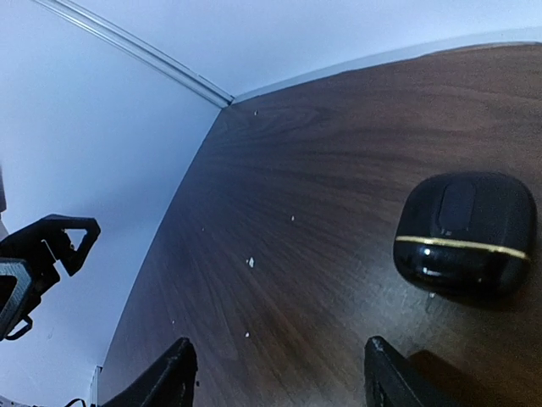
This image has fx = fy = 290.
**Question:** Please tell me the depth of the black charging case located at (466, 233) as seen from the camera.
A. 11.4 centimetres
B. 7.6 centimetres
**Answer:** B

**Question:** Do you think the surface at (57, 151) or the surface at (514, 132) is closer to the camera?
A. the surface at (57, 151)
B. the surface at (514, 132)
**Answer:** B

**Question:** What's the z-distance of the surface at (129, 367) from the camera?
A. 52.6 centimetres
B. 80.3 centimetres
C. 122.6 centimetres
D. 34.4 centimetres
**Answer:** D

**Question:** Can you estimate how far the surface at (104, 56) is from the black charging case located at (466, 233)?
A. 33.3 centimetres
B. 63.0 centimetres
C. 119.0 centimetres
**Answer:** B

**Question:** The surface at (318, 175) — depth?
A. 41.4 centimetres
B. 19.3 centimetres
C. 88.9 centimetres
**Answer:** B

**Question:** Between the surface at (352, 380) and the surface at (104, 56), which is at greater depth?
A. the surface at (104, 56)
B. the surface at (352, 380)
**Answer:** A

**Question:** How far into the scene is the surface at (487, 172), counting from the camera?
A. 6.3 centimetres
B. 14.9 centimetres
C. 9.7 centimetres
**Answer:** C

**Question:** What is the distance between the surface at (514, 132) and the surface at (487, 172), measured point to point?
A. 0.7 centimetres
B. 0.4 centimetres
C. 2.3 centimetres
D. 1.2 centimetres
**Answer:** C

